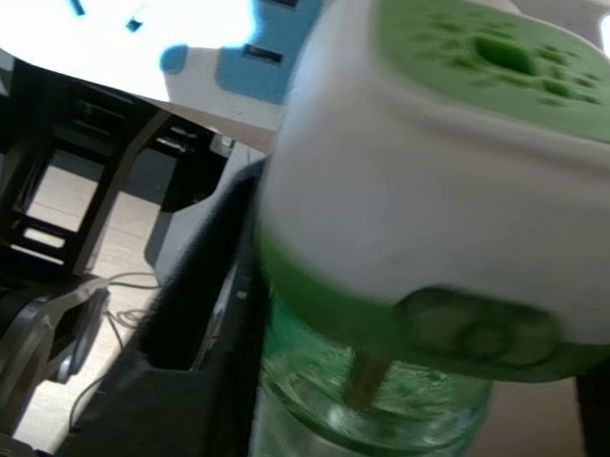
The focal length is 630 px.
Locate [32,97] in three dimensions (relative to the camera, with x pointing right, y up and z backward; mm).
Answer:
(-330, 160, -797)

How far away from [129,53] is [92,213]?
0.606 meters

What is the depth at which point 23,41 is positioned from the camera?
17.4 cm

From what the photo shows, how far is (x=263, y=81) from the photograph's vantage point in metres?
0.167

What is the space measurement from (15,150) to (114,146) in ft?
0.389

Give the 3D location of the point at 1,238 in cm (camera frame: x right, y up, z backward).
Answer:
(-31.7, -1.0, -69.5)

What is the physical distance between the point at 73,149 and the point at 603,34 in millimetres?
734

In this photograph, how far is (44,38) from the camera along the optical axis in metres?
0.172

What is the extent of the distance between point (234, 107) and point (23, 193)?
64.8cm

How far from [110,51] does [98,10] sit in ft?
0.037

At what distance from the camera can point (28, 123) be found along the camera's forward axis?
79.1cm

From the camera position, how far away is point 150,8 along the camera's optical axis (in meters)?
0.161

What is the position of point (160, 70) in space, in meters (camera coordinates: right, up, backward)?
(-0.038, 0.042, -0.171)

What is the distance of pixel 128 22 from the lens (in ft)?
0.540

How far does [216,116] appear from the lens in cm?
17.8

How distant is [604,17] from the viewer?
0.473ft

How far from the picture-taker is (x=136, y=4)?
16.1 cm
